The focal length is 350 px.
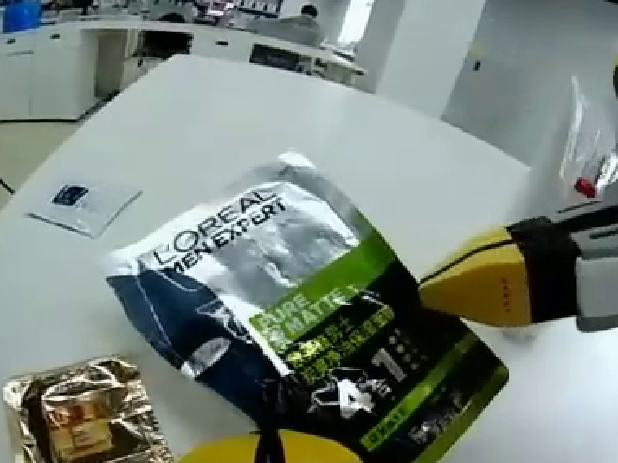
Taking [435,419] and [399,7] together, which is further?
[399,7]

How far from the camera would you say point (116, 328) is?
136 mm

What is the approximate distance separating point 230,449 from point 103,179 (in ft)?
0.76

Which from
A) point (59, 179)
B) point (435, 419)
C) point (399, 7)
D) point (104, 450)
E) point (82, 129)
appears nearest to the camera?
point (104, 450)

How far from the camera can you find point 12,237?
6.05 inches

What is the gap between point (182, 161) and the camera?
0.942 feet

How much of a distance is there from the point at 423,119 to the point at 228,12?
3.73 metres

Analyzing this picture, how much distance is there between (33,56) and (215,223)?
2590mm

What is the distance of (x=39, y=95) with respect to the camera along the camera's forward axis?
1.74 metres

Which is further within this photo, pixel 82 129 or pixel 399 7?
pixel 399 7

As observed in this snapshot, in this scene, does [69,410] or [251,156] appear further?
[251,156]

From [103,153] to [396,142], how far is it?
1.524 ft

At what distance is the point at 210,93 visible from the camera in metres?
0.51

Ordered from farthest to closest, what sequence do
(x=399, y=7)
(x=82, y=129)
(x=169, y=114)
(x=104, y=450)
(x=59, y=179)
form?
1. (x=399, y=7)
2. (x=169, y=114)
3. (x=82, y=129)
4. (x=59, y=179)
5. (x=104, y=450)

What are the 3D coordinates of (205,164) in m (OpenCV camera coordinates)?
(-0.090, -0.061, 0.294)

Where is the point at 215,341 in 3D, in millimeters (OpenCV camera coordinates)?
(-35, 42, 123)

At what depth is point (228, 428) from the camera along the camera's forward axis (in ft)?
0.39

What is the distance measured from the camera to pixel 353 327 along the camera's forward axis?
0.13 m

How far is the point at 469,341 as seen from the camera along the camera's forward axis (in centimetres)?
13.4

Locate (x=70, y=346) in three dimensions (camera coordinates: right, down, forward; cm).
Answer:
(-10.5, 4.9, 12.0)

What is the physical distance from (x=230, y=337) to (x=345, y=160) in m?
0.32

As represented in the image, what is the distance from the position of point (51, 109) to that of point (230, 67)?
198.0 centimetres

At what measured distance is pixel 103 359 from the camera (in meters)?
0.12
